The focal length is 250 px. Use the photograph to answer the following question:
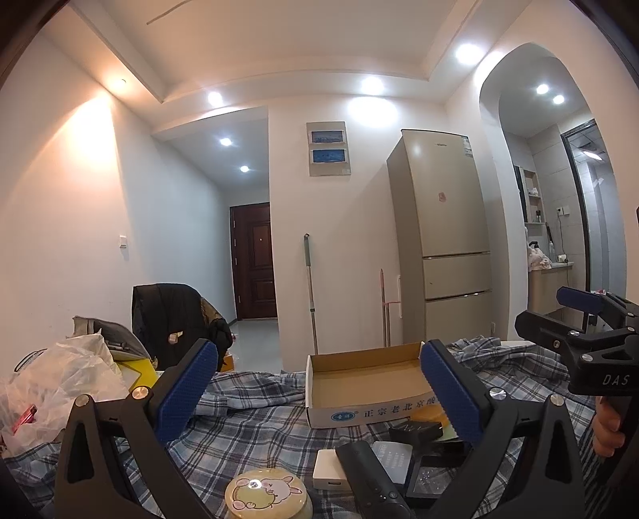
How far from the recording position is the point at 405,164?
137.9cm

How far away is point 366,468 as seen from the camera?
173mm

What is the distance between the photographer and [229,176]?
11.729 feet

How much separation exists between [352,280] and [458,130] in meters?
1.689

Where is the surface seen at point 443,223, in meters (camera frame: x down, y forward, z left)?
(-0.273, 1.308, -0.735)

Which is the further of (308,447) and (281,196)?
(281,196)

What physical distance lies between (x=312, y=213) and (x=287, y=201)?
21.4 centimetres

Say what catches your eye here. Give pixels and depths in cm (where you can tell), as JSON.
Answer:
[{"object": "shallow cardboard tray", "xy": [368, 379], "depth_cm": 42.0}, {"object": "white square box", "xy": [330, 469], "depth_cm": 18.7}, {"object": "small black box", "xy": [415, 431], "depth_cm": 21.1}, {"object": "white card", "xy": [393, 455], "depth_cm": 19.6}, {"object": "blue plaid cloth", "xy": [248, 439], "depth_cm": 26.2}, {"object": "black remote control", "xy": [372, 479]}]

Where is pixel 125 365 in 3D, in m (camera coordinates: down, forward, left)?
(0.206, 0.375, 0.418)

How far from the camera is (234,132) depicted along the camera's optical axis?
2267 mm

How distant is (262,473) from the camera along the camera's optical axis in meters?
0.158

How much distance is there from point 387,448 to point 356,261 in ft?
5.300

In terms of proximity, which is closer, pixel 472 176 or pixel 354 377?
pixel 354 377

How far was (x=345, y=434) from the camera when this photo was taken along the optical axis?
271 mm

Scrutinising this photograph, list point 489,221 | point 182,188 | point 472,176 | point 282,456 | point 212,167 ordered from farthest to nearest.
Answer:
point 212,167 > point 182,188 > point 489,221 > point 472,176 > point 282,456

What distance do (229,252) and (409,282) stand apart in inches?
143.33

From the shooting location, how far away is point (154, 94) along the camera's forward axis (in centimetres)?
129.3

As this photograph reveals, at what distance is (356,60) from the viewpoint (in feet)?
4.733
